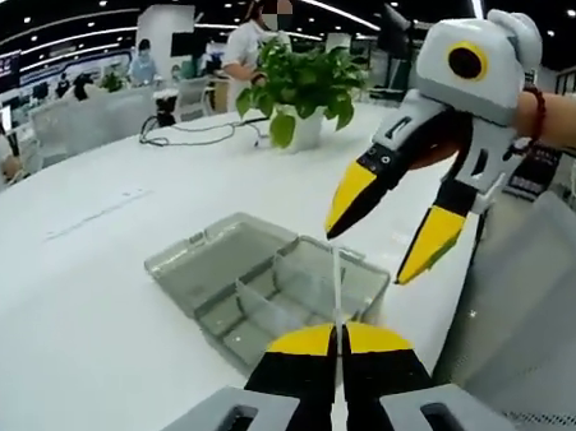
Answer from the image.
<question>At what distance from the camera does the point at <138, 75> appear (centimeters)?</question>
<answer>293.6 centimeters from the camera.</answer>
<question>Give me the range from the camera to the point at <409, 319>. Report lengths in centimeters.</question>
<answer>It's roughly 25.6 centimeters from the lens.</answer>
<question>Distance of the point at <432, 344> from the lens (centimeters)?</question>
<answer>Roughly 22.2 centimeters.</answer>
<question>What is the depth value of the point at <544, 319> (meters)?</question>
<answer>0.135 meters.</answer>
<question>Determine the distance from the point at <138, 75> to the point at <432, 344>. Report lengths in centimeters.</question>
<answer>Close to 407.0 centimeters.</answer>
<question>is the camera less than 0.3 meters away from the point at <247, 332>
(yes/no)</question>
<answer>yes</answer>
